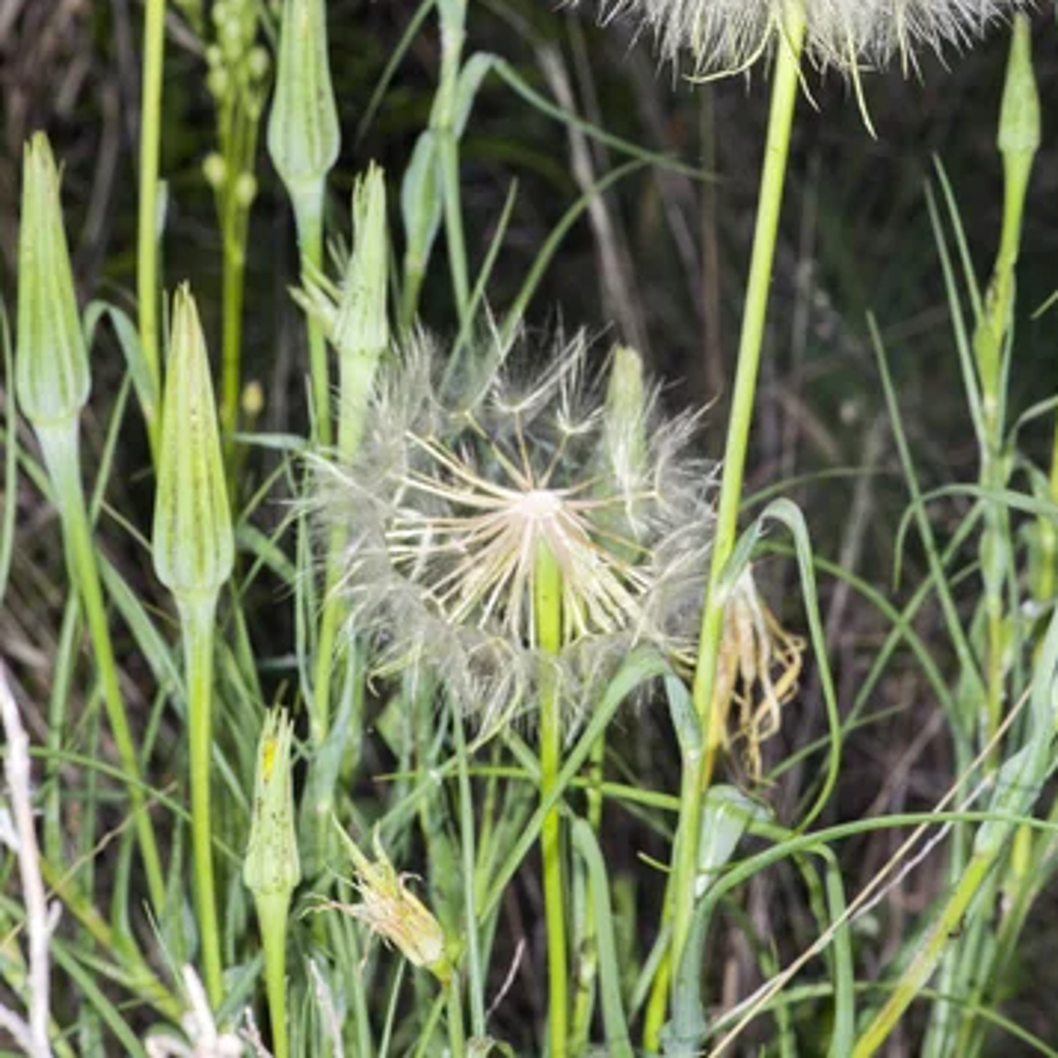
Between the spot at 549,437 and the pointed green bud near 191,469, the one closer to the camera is the pointed green bud near 191,469.
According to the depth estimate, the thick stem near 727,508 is 0.539 metres from the camera.
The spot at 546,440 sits 0.637 metres from the camera.
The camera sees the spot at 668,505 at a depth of 0.594 metres.
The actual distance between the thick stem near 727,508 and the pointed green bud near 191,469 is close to 0.079 metres.
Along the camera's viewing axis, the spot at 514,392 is 0.629 metres out.
